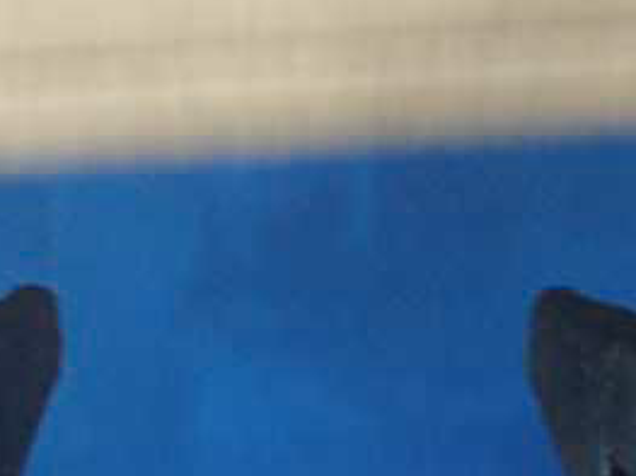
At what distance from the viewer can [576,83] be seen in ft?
0.383

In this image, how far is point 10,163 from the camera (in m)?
0.187

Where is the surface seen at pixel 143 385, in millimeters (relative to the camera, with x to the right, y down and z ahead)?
(-21, 18, 191)

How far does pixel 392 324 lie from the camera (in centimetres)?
19.2

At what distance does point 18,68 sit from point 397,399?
9.0 cm

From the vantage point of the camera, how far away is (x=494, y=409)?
194mm

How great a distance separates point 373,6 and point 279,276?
77mm

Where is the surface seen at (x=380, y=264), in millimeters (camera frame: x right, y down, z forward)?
(8, 3, 191)

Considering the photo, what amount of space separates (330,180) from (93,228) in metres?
0.029

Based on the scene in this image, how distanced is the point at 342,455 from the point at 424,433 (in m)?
0.010

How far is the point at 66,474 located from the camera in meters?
0.192

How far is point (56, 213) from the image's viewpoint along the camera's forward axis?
0.188 metres

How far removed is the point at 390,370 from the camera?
0.192 meters

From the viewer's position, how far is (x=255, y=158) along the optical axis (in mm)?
188

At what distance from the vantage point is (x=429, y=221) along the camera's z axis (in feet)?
0.624

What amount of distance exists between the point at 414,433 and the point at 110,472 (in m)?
0.038

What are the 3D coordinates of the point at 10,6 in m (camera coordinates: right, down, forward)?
(-0.022, -0.017, 0.114)
